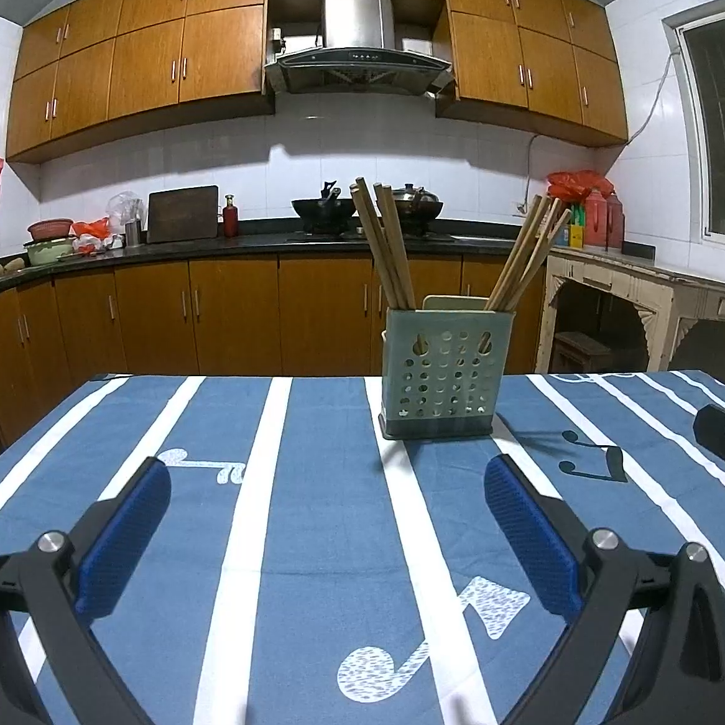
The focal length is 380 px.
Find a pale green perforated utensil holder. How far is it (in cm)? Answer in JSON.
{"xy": [446, 352], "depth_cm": 37.3}
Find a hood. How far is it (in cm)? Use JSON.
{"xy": [359, 57], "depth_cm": 132.1}
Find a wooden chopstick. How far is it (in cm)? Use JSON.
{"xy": [387, 203], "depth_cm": 28.9}
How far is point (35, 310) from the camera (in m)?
1.39
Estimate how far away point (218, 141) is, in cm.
184.3
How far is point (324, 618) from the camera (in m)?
0.20
